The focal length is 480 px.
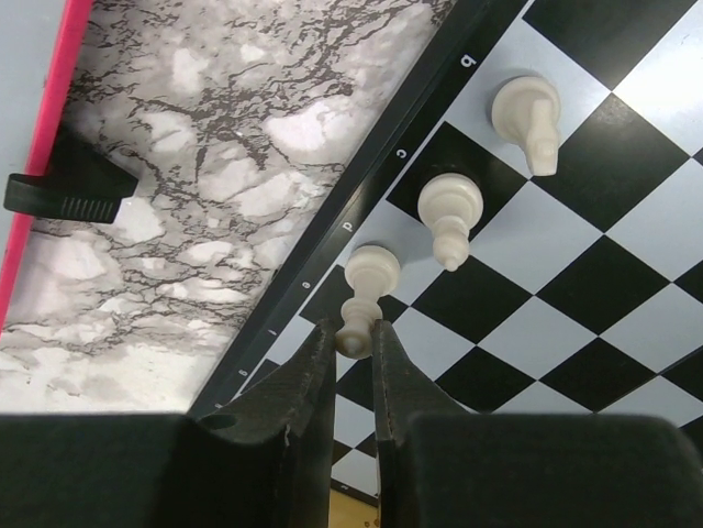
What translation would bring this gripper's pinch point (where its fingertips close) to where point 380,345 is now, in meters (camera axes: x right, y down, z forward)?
(0.006, 0.000, -0.032)

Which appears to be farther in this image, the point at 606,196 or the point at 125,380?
the point at 125,380

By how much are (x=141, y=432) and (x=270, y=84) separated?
0.140 meters

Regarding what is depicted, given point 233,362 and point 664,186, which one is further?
point 233,362

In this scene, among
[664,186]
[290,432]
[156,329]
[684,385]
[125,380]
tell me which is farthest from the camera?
[125,380]

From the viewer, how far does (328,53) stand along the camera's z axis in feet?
0.481

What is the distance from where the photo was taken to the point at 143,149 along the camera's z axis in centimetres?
17.8

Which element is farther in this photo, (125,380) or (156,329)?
(125,380)

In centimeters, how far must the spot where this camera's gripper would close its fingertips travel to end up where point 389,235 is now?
3.4

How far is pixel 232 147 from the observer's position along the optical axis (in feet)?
0.562

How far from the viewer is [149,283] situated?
0.218 meters

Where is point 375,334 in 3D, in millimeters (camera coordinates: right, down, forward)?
(6, 19, 127)

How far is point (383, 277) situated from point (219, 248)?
0.252 feet

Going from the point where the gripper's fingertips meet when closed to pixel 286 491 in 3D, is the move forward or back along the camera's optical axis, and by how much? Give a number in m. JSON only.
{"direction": "back", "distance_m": 0.091}

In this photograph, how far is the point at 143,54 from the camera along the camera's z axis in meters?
0.157

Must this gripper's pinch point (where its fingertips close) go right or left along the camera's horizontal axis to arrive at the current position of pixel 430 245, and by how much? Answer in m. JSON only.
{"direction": "right", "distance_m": 0.025}

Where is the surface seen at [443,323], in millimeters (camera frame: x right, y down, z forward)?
(35, 23, 179)

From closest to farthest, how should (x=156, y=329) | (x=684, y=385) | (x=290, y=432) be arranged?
1. (x=290, y=432)
2. (x=684, y=385)
3. (x=156, y=329)

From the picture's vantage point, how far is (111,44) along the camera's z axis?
0.516 feet

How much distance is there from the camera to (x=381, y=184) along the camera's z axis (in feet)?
0.493

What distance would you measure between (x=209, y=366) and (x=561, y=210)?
18.4 cm

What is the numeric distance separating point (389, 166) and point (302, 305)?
6.8cm

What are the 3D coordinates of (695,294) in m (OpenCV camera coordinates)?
(0.117, 0.010, 0.153)

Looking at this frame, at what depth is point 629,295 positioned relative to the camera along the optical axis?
0.518ft

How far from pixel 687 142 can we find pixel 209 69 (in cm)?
14.5

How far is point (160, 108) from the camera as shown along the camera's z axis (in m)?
0.167
